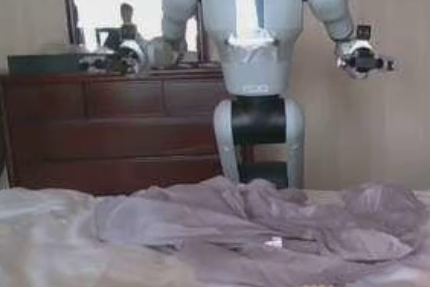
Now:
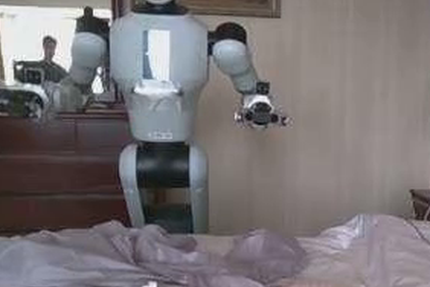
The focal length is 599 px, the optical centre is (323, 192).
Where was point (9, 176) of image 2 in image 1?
[102, 140]
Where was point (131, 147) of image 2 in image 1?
[226, 102]
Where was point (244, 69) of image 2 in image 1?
[341, 14]
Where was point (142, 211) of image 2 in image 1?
[237, 169]
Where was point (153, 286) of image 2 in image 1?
[278, 241]
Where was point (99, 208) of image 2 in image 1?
[189, 169]
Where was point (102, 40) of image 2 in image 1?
out of view
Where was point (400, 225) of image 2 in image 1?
out of view
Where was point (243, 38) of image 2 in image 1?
out of view
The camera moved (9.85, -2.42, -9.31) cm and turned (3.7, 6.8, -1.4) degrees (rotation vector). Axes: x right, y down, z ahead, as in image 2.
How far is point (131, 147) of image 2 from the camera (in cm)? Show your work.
In image 1: (226, 102)
Lens distortion: small
Corrected for the turn = (226, 102) rotated by (-3.7, -6.8, 1.4) degrees = (154, 136)
Disparity in x = 154 - 131 = 23 px
Pixels from centre = 154 - 323 = -169 px
Depth = (focal length · move right - pixels from centre · move ahead) / disparity = (599 · 9.85 - (-169) · (-9.31)) / 23 = (5900.15 - 1573.39) / 23 = 4326.76 / 23 = 188.1 cm
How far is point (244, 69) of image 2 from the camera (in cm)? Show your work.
In image 1: (341, 14)
Lens distortion: small
Corrected for the turn = (341, 14) rotated by (-3.7, -6.8, 1.4) degrees = (274, 55)
Disparity in x = 274 - 244 = 30 px
Pixels from centre = 274 - 323 = -49 px
Depth = (focal length · move right - pixels from centre · move ahead) / disparity = (599 · 9.85 - (-49) · (-9.31)) / 30 = (5900.15 - 456.19) / 30 = 5443.96 / 30 = 181.5 cm
